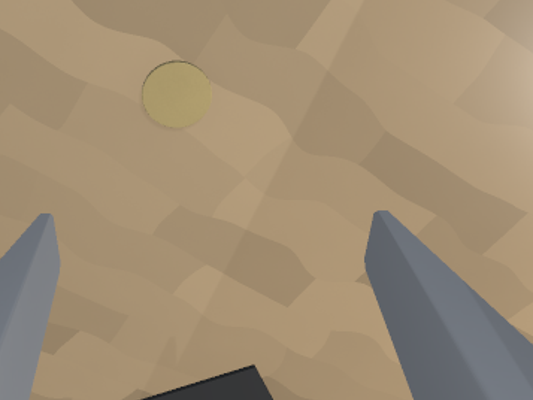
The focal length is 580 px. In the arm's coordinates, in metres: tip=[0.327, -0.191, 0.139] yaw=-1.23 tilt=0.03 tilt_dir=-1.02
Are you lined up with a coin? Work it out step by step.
Coin: pixel (176, 94)
Where the gripper would land: (194, 85)
Offset right in the image ≈ -0.005 m
Offset up in the image ≈ -0.003 m
Image right, in the arm's axes = (cos(yaw), sin(yaw)) = (cos(-1.23), sin(-1.23)) = (0.334, -0.942)
Image up, in the arm's axes = (-sin(yaw), cos(yaw)) = (0.942, 0.334)
Move = offset right × image right + offset up × image up = -0.005 × (0.334, -0.942) + (-0.003) × (0.942, 0.334) = (-0.004, 0.004) m
Goal = tip + move = (0.327, -0.191) + (-0.004, 0.004) = (0.323, -0.187) m
Length of the move = √((-0.004)² + 0.004²) = 0.006 m
Lined up (within 0.02 m)? 0.006 < 0.02, so yes
